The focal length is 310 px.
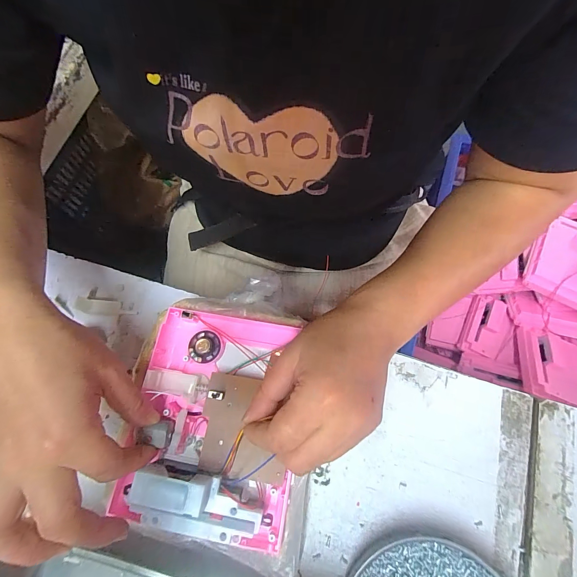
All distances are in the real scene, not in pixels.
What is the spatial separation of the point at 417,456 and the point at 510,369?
16.31 inches

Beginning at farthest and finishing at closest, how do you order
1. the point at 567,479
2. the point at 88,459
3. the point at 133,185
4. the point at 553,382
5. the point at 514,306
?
the point at 133,185
the point at 514,306
the point at 553,382
the point at 567,479
the point at 88,459

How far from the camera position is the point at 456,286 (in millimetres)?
250

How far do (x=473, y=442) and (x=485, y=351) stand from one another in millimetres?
373

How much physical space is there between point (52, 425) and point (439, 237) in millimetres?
288

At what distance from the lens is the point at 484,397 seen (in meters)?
0.286

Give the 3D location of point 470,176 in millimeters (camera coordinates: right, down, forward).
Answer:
(160, -99, 273)

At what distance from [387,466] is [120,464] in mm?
212

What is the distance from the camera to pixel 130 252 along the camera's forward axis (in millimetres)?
927

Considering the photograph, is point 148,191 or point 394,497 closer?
point 394,497

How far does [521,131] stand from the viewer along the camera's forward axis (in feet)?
0.685

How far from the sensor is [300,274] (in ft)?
1.345

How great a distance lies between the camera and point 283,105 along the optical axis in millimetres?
177

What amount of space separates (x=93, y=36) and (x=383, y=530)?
16.25 inches

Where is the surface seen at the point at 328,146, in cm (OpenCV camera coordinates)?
(2.5, -8.8, 19.2)

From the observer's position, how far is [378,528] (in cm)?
25.8

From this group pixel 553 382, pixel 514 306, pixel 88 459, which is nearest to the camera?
pixel 88 459

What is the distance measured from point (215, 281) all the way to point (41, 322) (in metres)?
0.232

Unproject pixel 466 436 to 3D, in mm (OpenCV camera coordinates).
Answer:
(159, 132, 276)

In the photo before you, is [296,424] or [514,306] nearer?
[296,424]

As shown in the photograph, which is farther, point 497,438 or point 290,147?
point 497,438

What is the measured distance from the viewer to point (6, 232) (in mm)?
219

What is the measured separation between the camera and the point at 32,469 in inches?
6.74
